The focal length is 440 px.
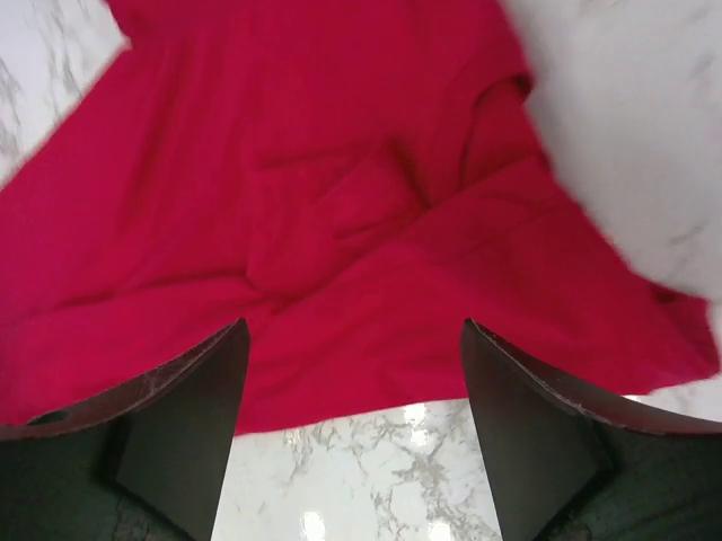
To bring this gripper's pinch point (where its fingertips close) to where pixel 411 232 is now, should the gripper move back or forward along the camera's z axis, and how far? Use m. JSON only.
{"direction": "forward", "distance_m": 0.086}

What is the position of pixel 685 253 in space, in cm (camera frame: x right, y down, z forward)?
(15.1, -0.9, 20.2)

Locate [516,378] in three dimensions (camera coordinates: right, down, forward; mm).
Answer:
(35, 24, 97)

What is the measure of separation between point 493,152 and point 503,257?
0.169 feet

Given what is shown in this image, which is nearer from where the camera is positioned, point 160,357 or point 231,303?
point 231,303

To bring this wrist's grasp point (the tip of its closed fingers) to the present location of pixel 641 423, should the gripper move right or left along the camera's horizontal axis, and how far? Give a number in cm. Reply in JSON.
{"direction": "right", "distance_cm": 4.5}

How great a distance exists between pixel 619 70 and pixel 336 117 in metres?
0.143

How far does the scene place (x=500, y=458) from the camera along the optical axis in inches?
4.30

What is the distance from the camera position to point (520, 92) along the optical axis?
210mm

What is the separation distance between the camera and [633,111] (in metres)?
0.201

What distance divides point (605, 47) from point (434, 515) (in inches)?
10.84

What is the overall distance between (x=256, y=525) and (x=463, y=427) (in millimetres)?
191

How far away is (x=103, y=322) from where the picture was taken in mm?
364

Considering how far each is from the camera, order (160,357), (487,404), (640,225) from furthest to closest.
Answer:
(160,357) → (640,225) → (487,404)

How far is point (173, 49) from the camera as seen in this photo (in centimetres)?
29.4

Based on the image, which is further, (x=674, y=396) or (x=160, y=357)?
(x=160, y=357)

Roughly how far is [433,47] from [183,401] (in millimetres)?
209

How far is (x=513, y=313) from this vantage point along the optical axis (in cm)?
21.7

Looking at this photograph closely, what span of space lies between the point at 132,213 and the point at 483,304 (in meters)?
0.266

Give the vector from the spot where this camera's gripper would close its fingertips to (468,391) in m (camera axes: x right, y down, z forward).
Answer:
(0.036, 0.017, -0.011)

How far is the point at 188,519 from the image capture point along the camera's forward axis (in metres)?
0.096

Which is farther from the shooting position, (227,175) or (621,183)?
(227,175)

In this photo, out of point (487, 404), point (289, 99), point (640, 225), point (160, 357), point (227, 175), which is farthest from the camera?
point (160, 357)

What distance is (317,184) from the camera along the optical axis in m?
0.264

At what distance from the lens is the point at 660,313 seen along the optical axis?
197 mm

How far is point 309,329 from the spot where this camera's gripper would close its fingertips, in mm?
139

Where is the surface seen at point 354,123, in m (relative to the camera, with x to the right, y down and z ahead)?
(-0.002, -0.084, 0.249)
